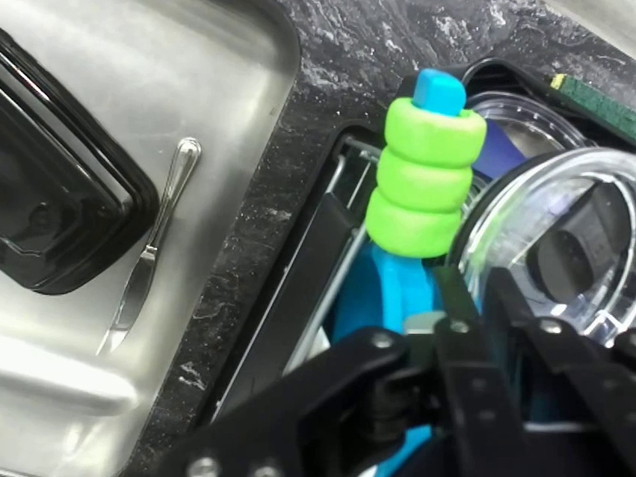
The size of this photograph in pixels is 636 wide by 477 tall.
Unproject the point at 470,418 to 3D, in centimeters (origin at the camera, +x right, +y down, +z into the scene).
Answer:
(2.5, 2.9, 8.6)

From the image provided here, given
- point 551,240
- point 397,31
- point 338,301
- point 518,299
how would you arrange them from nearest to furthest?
point 518,299
point 551,240
point 338,301
point 397,31

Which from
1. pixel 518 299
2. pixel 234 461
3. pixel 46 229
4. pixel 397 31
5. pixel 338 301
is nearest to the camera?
pixel 234 461

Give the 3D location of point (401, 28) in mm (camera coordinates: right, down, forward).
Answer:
(58, -146, 376)

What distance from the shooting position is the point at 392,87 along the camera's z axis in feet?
1.267

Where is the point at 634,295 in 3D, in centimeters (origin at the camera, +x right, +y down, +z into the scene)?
(11.1, 2.0, 18.2)

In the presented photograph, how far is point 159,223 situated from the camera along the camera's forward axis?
53.3 centimetres

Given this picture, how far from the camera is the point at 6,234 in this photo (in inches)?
19.46

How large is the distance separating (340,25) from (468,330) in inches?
11.78

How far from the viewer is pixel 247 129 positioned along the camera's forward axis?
50.7cm

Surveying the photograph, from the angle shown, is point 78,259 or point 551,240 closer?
point 551,240

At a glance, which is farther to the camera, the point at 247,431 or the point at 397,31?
the point at 397,31

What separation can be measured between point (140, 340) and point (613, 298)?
48.0 centimetres

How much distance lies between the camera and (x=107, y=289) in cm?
55.4

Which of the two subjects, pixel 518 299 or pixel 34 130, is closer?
pixel 518 299

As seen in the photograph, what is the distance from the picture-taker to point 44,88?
47.1cm

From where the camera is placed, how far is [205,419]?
396 millimetres

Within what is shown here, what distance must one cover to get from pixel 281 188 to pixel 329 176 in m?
0.061

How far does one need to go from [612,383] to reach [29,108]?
1.585ft

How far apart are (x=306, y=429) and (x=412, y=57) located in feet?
1.103

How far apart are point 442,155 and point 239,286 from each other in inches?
10.07

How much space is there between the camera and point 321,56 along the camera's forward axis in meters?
0.376

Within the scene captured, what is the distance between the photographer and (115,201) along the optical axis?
1.608 ft
